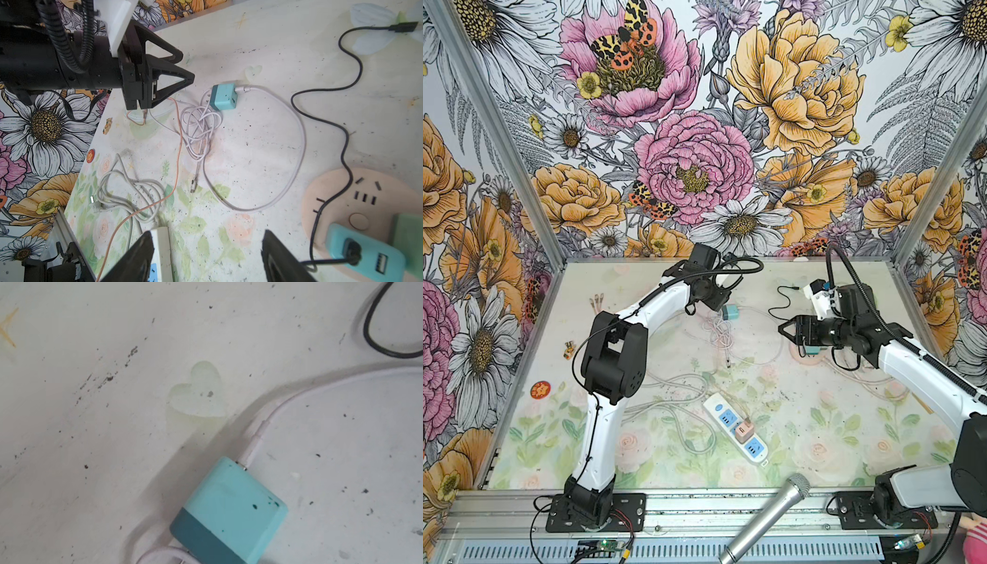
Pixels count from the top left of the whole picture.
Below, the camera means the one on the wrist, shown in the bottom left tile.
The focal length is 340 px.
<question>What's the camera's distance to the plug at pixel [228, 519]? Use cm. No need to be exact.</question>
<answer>16</answer>
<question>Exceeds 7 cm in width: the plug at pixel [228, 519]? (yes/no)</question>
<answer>No.</answer>
